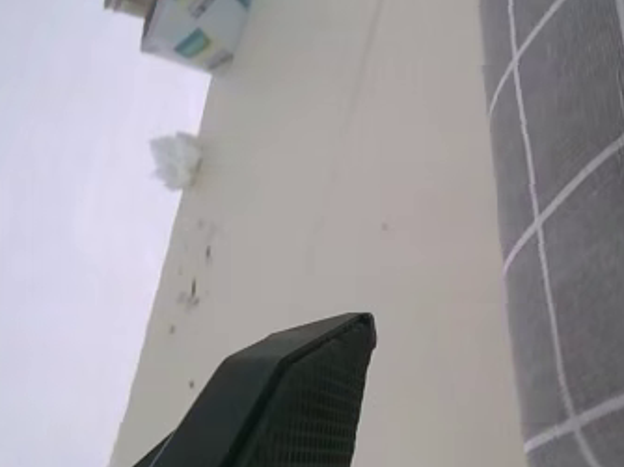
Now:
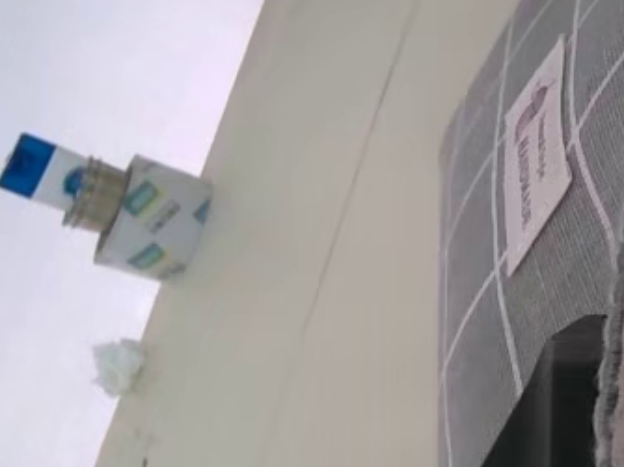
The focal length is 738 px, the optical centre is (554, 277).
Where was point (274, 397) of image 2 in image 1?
[327, 168]
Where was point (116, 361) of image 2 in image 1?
[174, 155]
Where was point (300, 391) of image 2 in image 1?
[354, 158]
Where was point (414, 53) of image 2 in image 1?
out of view
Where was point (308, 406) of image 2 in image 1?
[362, 172]
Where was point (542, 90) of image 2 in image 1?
out of view
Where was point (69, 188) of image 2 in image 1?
out of view
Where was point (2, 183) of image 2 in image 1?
out of view
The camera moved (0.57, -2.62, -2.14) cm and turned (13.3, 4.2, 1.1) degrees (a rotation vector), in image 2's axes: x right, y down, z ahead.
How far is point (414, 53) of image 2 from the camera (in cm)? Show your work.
Same point in image 1: out of view, so can't triangulate
Estimated depth ≈ 33.4 cm
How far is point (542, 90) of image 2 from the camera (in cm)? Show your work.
Same point in image 1: out of view, so can't triangulate
Estimated depth ≈ 16.9 cm
